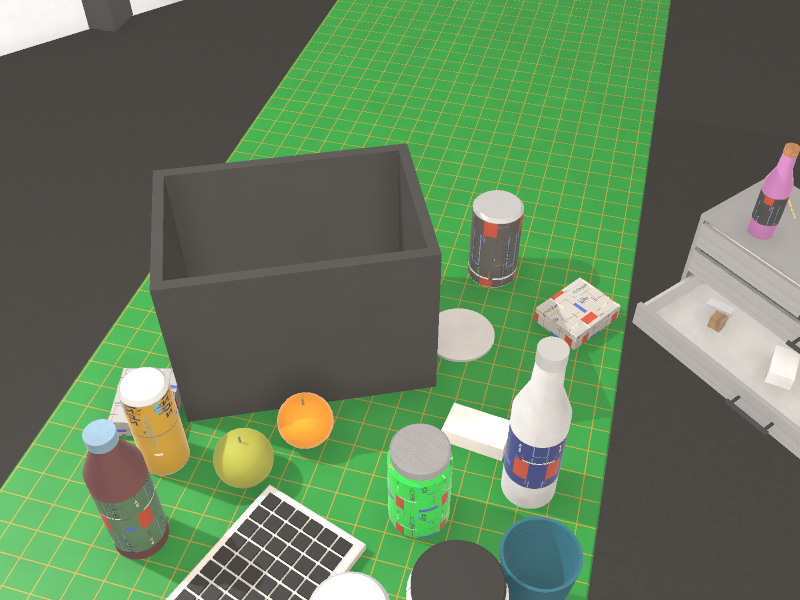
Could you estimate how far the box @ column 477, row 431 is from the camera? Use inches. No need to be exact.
39
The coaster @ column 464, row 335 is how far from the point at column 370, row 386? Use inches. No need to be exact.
6
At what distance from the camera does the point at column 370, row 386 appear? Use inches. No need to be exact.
42
